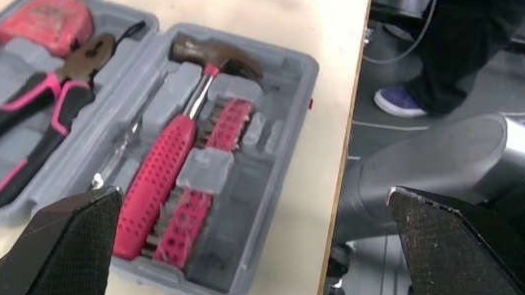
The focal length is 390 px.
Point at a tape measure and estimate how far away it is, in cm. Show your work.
Pixel: (47, 19)
Endpoints: (12, 14), (92, 33)
Apparent size = √((92 − 12)² + (33 − 14)²) = 82 px
Physical size ≈ 6.1 cm
Distance from the camera = focal length × physical size / apparent size = 390 × 6.1 / 82 = 29.0 cm
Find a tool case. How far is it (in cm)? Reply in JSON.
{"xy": [299, 80], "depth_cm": 29.3}
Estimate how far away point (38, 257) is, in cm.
6.4
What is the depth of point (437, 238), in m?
0.08
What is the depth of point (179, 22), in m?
0.34
